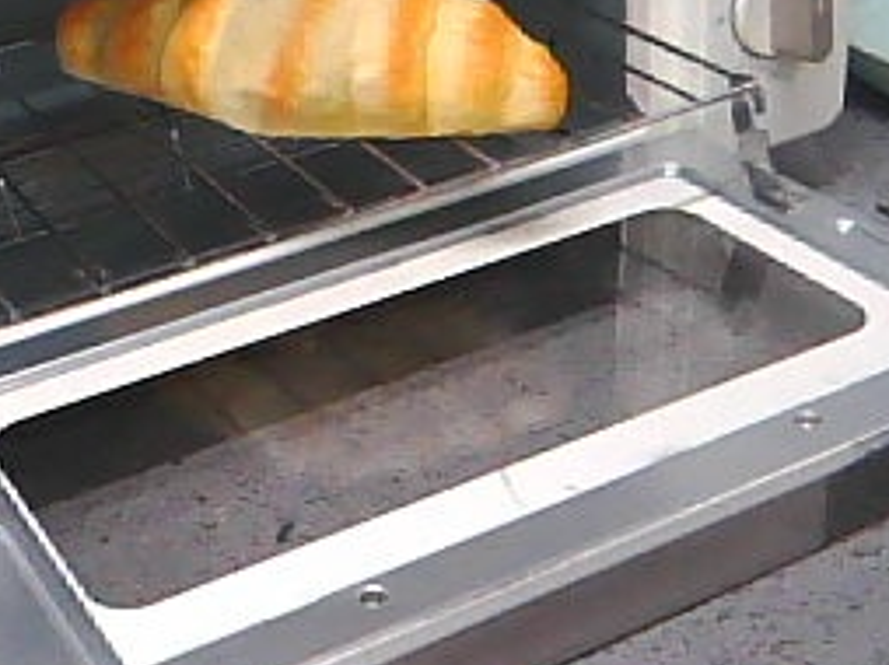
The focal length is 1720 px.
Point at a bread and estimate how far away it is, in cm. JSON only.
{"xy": [309, 33], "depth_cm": 46.6}
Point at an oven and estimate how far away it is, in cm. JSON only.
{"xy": [190, 400], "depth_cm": 51.1}
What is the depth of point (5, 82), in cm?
63.1
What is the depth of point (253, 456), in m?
0.48
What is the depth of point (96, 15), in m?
0.51
